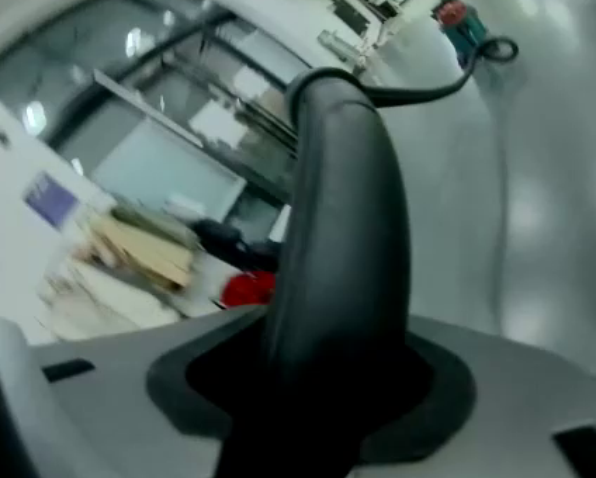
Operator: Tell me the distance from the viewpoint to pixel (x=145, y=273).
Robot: About 122 centimeters
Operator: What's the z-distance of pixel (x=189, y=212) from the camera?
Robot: About 139 centimeters
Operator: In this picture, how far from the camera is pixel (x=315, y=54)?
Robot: About 280 centimeters
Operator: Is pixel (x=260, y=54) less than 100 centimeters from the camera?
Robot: No
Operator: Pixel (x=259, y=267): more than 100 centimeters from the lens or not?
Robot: Yes
